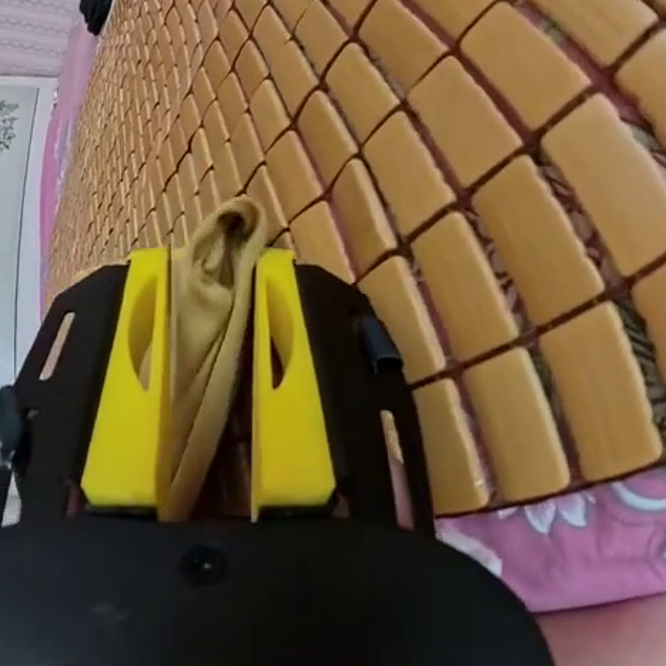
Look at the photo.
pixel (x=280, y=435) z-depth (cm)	7.2
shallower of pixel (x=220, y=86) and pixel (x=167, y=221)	pixel (x=220, y=86)
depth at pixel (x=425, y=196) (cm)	12.0
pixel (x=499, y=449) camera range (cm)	11.0
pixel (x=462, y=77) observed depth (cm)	10.4
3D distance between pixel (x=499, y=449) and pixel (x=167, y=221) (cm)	27.1
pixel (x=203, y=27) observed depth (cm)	23.8
